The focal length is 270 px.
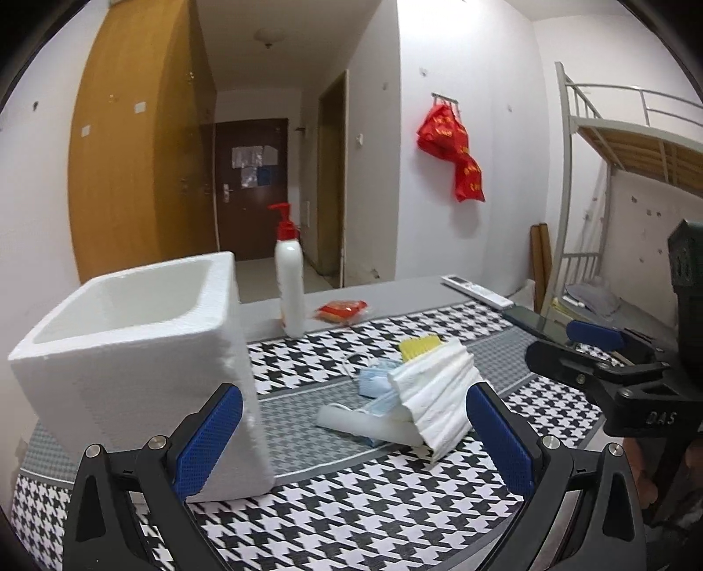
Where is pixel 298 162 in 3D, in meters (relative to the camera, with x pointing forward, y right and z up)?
(3.387, -0.771, 2.021)

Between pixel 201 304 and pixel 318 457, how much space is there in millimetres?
172

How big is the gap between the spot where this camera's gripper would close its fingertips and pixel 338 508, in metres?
0.133

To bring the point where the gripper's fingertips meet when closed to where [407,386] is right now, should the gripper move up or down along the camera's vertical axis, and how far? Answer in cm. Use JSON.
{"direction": "down", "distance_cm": 3.5}

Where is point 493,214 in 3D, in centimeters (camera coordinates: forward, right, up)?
(165.5, 99.1, 64.6)

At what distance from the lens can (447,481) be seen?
0.190 metres

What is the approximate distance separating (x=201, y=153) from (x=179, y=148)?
1.023 meters

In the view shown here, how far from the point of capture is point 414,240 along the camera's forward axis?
149.3 cm

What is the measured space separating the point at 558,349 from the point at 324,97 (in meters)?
2.975

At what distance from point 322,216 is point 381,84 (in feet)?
5.456

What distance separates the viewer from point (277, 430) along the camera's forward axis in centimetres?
24.6

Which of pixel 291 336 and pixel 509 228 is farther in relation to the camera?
pixel 509 228

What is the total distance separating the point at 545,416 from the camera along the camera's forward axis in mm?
241

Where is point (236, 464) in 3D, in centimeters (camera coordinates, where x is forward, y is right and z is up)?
(15.0, -8.1, -10.9)

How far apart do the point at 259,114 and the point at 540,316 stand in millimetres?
4002

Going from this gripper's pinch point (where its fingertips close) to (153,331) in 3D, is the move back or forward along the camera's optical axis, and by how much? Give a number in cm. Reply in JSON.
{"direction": "back", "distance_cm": 2.6}

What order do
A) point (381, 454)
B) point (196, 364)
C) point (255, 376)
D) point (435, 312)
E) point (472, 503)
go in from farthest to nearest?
point (435, 312) > point (255, 376) > point (381, 454) > point (472, 503) > point (196, 364)

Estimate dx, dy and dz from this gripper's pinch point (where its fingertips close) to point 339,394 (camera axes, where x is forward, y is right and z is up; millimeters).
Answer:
(169, -16, -67)

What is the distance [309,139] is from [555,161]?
8.853 ft

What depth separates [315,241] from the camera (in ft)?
10.042

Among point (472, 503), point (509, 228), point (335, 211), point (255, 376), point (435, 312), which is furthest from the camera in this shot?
point (335, 211)

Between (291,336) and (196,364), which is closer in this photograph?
(196,364)

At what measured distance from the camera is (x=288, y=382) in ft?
1.041

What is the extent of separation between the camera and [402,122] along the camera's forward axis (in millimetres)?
1184

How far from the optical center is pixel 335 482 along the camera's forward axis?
195mm

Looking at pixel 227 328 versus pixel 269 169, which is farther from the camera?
pixel 269 169

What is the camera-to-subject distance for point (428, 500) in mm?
174
